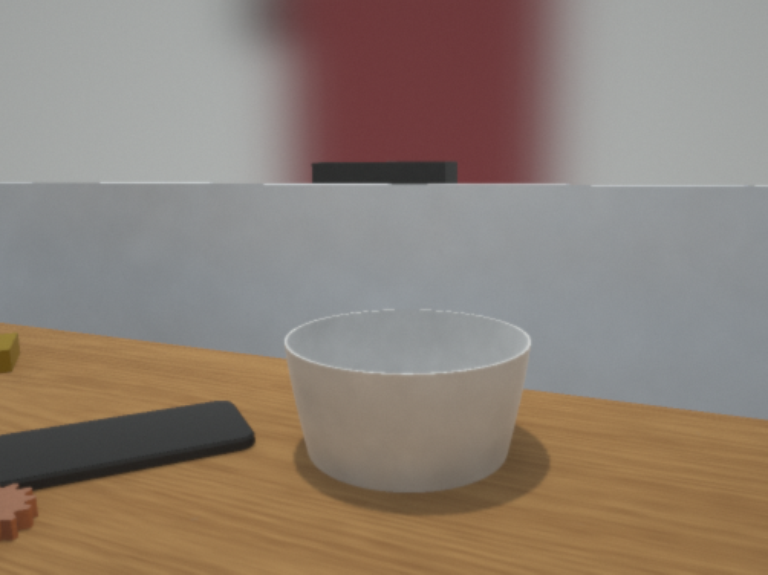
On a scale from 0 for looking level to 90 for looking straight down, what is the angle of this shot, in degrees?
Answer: Approximately 11°
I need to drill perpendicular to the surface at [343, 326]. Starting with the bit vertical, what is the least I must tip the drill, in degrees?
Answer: Approximately 83°
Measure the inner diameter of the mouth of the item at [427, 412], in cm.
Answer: Approximately 14 cm
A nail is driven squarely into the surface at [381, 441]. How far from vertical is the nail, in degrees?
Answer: Approximately 80°
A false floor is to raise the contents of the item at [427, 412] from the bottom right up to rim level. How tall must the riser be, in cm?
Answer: Approximately 7 cm
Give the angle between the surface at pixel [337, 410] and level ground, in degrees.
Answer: Approximately 81°
